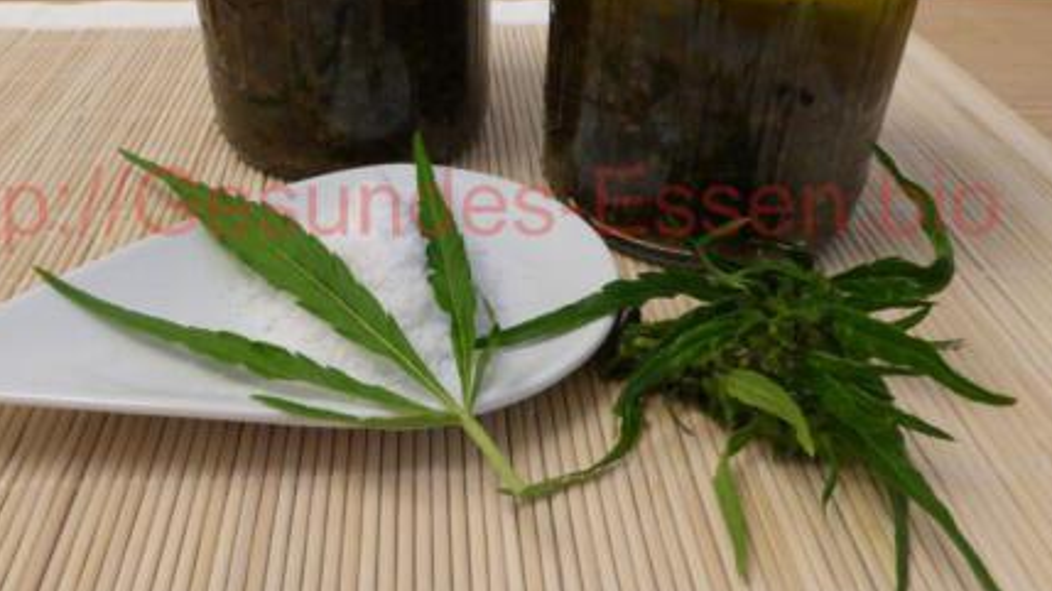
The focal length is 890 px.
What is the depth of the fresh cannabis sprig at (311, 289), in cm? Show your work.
Edges: (35, 269), (488, 432)
True span: about 10.4 cm
Apparent span = sqrt((488 - 35)^2 + (432 - 269)^2) = 481 px
Distance from the camera = focal length * true span / apparent span = 890 * 10.4 / 481 = 19.2 cm
